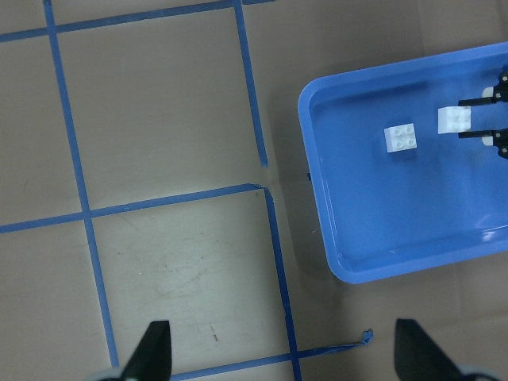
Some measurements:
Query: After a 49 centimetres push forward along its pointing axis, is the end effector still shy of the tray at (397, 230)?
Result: No
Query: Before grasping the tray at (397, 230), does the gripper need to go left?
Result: No
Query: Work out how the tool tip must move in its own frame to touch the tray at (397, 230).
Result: 17.8 centimetres right, 3.4 centimetres down, 34.2 centimetres forward
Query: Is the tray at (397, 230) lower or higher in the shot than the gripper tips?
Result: Higher
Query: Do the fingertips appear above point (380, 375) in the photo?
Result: Yes
